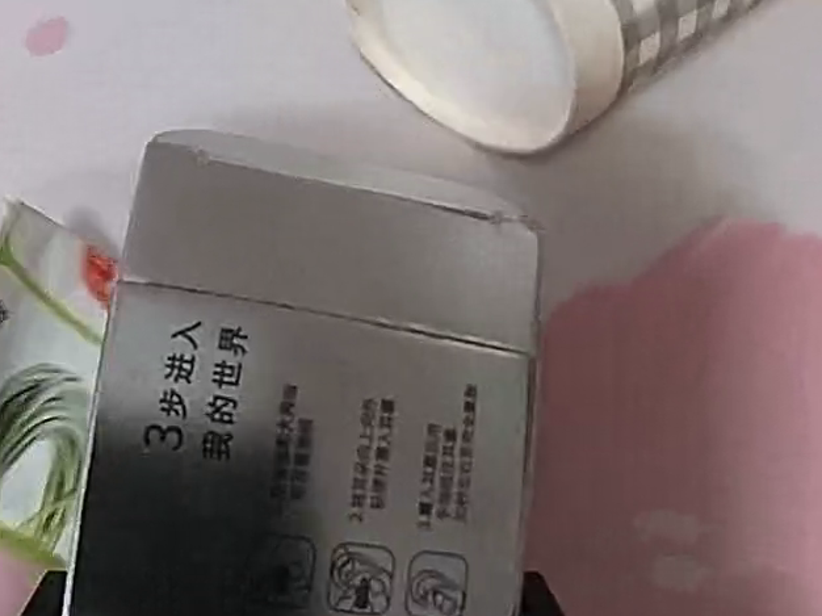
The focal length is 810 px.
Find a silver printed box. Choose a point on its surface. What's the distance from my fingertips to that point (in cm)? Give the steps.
Where the fingertips would meet: pixel (303, 582), depth ~ 13.1 cm
Silver printed box: pixel (306, 476), depth ~ 10.4 cm
Ahead = object depth - fingertip depth = 10.4 - 13.1 = -2.7 cm
Right of the fingertips ~ 0.0 cm
Down from the fingertips ~ -2.1 cm
Total distance = sqrt(ahead**2 + right**2 + down**2) = sqrt((-2.7)**2 + 0.0**2 + (-2.1)**2) = 3.4 cm
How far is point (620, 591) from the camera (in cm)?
14.3
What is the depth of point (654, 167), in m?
0.17
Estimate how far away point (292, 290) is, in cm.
10.9
